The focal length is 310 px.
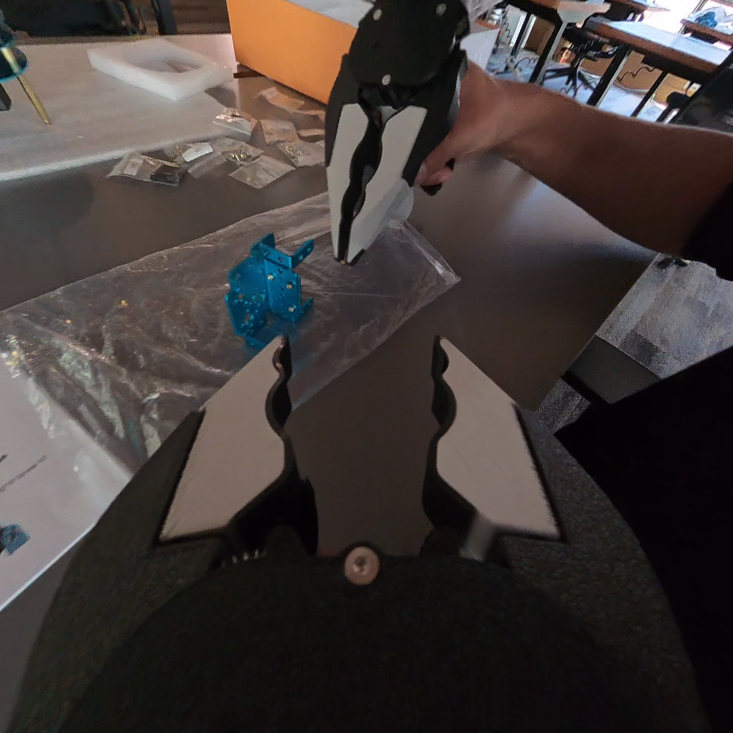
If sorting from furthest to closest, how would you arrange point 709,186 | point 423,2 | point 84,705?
point 709,186 → point 423,2 → point 84,705

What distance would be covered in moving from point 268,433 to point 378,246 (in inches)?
9.86

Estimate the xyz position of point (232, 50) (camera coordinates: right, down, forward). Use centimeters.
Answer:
(-21.8, -51.4, 50.0)

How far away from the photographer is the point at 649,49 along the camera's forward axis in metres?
1.483

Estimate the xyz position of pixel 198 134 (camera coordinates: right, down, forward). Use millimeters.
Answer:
(-184, -255, 338)

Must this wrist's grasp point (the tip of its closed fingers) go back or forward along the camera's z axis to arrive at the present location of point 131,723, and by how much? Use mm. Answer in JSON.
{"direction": "back", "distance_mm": 116}

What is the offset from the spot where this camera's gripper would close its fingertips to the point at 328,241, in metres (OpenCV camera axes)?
(-0.035, -0.101, 0.131)

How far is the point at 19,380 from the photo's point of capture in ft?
0.577

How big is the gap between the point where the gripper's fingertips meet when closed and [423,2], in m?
0.208

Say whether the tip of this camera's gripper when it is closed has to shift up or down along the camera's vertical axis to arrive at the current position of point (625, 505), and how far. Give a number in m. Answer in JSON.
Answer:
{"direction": "down", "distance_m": 0.107}

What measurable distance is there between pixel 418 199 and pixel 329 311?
0.202m

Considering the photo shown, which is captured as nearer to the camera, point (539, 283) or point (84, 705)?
point (84, 705)

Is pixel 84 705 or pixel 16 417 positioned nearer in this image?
pixel 84 705

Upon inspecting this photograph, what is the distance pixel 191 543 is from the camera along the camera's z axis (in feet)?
0.192

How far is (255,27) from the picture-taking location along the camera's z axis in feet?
1.391

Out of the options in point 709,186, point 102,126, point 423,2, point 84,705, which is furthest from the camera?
point 102,126

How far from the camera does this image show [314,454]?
0.181 metres

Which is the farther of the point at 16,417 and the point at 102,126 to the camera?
the point at 102,126

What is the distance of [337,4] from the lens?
20.87 inches

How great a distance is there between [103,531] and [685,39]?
308.6 cm

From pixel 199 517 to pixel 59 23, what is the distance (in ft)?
7.630

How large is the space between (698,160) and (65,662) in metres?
0.459

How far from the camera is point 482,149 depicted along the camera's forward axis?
0.266m

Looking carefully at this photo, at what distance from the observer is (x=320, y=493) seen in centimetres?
17.1

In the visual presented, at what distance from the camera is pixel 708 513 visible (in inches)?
6.65

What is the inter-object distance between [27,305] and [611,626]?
312 mm

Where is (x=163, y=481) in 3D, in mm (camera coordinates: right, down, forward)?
(-46, 26, 69)
